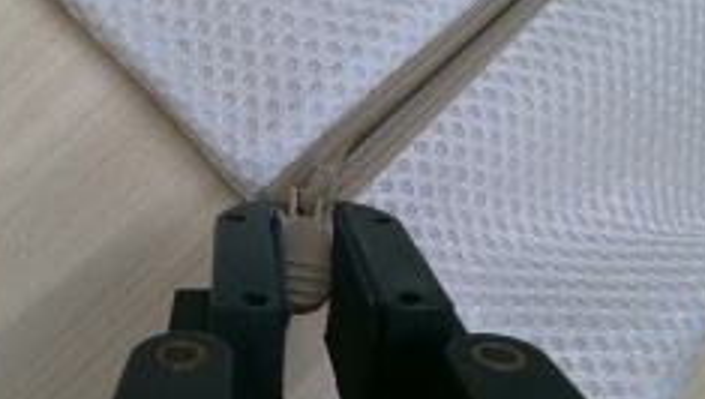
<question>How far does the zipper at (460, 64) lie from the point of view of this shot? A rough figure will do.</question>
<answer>It's about 6in away.</answer>
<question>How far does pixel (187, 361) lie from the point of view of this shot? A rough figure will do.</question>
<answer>It's about 3in away.</answer>
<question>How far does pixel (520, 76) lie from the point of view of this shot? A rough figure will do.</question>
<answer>It's about 6in away.</answer>
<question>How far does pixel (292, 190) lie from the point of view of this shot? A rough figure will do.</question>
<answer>It's about 4in away.</answer>
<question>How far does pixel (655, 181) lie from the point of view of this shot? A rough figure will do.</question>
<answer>It's about 7in away.</answer>
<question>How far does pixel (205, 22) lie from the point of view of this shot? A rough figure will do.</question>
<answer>It's about 5in away.</answer>
